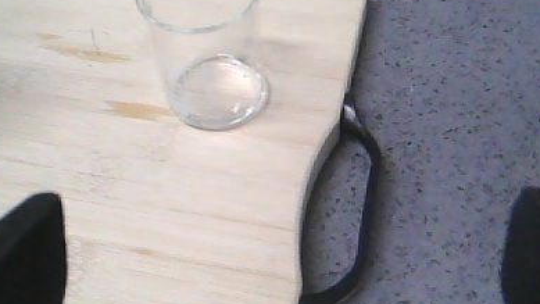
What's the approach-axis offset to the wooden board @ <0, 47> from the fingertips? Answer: 0.217 m.
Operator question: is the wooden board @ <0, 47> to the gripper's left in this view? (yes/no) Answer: Yes.
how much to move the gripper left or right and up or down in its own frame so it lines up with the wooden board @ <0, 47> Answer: 0.142 m to the left, then 0.044 m down.
